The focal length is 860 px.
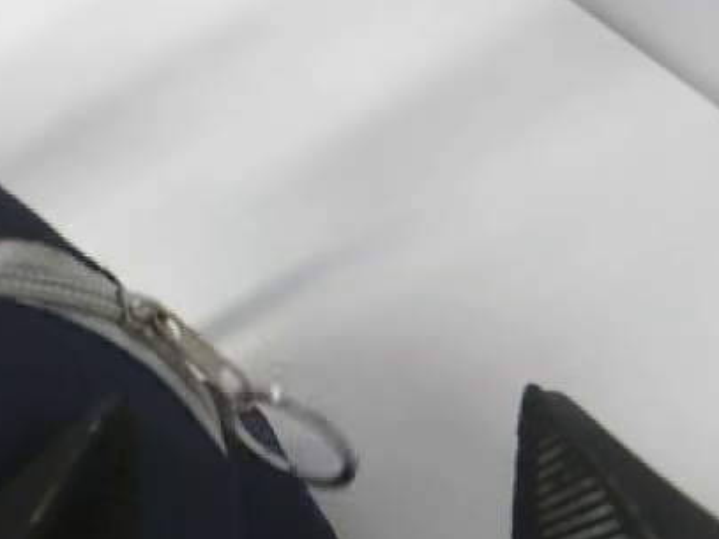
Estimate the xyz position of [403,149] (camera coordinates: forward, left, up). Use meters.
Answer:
(0.388, -0.020, 0.054)

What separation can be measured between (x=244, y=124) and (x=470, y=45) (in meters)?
0.117

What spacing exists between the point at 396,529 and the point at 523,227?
0.418 feet

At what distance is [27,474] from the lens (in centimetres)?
9.4

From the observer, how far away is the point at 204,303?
37.1 centimetres

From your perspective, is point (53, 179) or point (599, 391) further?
point (53, 179)

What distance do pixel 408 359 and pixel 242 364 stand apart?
0.227ft

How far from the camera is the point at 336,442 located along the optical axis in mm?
307

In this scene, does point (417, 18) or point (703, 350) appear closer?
point (703, 350)

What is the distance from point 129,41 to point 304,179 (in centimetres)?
19.2

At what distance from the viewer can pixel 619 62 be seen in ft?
1.233

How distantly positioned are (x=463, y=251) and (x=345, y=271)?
49 millimetres

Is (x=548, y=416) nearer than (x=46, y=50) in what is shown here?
Yes

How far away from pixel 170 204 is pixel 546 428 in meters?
0.336

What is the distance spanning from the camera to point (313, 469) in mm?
306

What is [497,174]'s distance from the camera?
36.1cm

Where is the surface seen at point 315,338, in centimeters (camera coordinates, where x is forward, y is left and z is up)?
(33.9, 1.7, -2.7)

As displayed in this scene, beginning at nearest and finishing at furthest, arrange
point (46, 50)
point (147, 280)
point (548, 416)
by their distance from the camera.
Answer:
point (548, 416)
point (147, 280)
point (46, 50)

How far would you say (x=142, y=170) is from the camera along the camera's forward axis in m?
0.441

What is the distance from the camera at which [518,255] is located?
332 mm

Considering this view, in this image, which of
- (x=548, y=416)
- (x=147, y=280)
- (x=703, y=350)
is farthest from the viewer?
(x=147, y=280)

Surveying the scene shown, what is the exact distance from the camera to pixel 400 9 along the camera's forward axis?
450 mm

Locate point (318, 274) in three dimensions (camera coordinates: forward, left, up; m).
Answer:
(0.359, 0.017, -0.002)
